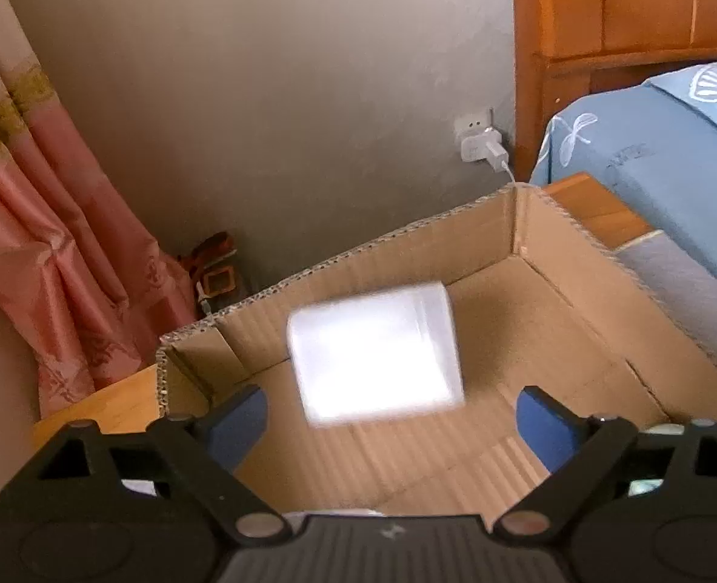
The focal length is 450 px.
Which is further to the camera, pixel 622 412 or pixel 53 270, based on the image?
pixel 53 270

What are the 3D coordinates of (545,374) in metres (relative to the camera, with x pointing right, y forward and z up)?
(0.110, 0.249, -0.050)

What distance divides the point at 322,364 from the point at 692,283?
277 mm

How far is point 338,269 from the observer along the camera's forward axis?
0.259m

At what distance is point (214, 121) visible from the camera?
0.707 metres

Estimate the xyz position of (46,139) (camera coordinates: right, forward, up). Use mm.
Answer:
(-387, 434, 181)

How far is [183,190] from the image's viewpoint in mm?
776

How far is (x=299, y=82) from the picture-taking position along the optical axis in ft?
2.307

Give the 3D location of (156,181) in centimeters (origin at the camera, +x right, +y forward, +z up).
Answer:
(-36.9, 74.4, 19.7)

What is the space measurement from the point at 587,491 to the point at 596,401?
19.5 centimetres

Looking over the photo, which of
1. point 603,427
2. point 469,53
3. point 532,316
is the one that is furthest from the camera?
point 469,53

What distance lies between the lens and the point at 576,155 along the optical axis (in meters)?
0.612

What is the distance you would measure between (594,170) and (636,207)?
0.101 metres

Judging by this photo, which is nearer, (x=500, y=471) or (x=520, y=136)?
(x=500, y=471)

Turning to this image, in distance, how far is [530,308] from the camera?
28.1cm

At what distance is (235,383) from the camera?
0.922ft

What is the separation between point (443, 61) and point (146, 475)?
32.50 inches

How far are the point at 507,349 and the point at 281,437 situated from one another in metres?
0.147

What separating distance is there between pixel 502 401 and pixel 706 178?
1.648ft

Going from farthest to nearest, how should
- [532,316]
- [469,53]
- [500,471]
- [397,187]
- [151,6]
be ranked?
[397,187] > [469,53] > [151,6] > [532,316] > [500,471]

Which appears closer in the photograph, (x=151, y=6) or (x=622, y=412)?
(x=622, y=412)

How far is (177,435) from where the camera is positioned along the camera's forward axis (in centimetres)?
9.1

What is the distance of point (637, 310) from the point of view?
0.680 ft
